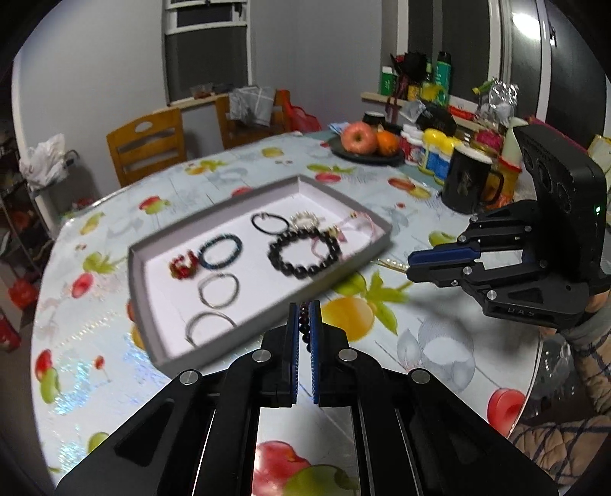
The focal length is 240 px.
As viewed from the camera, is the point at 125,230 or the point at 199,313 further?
the point at 125,230

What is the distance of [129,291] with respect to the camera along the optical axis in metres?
0.196

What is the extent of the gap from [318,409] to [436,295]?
0.182 metres

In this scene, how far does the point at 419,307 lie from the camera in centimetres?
23.0

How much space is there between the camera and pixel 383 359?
0.621 feet

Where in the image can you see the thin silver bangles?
(219, 290)

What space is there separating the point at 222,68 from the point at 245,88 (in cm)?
24.9

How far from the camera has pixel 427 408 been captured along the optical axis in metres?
0.051

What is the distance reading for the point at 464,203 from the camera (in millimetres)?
363

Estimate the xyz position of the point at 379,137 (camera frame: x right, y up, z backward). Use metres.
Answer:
(0.186, 0.290, -0.523)

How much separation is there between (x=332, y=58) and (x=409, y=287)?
1.391m

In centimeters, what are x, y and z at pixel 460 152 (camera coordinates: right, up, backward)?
(27.1, 17.5, -31.9)

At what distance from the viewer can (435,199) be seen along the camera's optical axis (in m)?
0.414

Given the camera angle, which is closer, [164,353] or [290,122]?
[164,353]

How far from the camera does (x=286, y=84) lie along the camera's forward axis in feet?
4.126

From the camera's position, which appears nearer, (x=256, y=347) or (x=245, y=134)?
(x=256, y=347)

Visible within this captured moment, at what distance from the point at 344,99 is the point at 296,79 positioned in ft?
1.428

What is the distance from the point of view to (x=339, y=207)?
343 mm

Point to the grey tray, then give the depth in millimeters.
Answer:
[160,354], 174 millimeters
